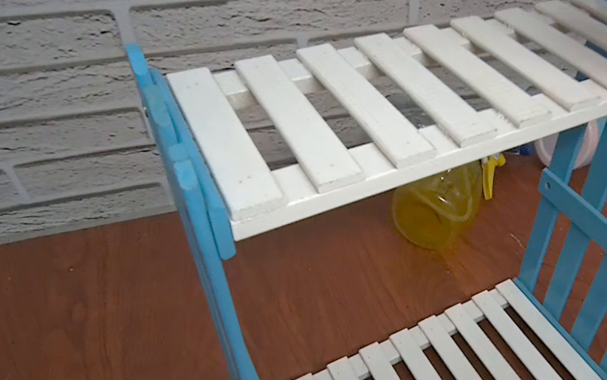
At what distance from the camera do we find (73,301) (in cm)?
53.6

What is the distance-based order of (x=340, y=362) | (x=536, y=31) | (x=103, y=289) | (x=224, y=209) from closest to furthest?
(x=224, y=209), (x=536, y=31), (x=340, y=362), (x=103, y=289)

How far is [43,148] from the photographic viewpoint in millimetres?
601

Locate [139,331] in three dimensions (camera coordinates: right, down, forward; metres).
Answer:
(-0.148, 0.128, 0.499)

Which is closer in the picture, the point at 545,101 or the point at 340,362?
the point at 545,101

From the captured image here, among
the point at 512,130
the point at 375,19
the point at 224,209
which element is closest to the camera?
the point at 224,209

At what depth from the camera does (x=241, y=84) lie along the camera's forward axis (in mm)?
248

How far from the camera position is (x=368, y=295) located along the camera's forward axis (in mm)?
503

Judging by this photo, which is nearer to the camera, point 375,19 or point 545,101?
point 545,101

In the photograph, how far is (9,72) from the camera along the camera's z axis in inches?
21.88

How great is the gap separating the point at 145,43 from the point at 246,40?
9.7 centimetres

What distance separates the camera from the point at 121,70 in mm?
573

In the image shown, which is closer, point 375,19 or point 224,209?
point 224,209

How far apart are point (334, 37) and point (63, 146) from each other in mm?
310

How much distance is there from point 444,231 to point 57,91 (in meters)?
0.412

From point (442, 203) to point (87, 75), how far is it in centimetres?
37.6

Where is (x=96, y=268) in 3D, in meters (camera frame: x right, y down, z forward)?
(-0.206, 0.082, 0.568)

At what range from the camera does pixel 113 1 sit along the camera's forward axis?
53.8 centimetres

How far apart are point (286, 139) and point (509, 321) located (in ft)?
1.103

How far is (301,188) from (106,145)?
0.475m

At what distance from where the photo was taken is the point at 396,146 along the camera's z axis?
0.195m

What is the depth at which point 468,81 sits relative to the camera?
9.23 inches

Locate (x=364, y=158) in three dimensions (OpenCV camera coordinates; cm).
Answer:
(2.6, -1.1, 19.8)
